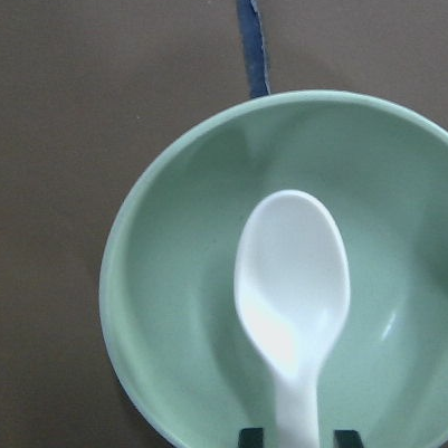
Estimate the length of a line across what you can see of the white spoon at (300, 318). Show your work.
Physical span ~ 3.6 cm
Edges: (238, 318), (345, 318)
Span in pixels = 345 - 238 = 107 px
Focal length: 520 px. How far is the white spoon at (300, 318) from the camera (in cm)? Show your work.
Depth = focal length * physical span / span in pixels = 520 * 3.6 / 107 = 17.5 cm
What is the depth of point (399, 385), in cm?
20.2
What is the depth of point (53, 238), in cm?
21.9
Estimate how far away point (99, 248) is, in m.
0.220
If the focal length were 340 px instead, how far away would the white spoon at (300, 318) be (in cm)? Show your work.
Depth = focal length * physical span / span in pixels = 340 * 3.6 / 107 = 11.4 cm
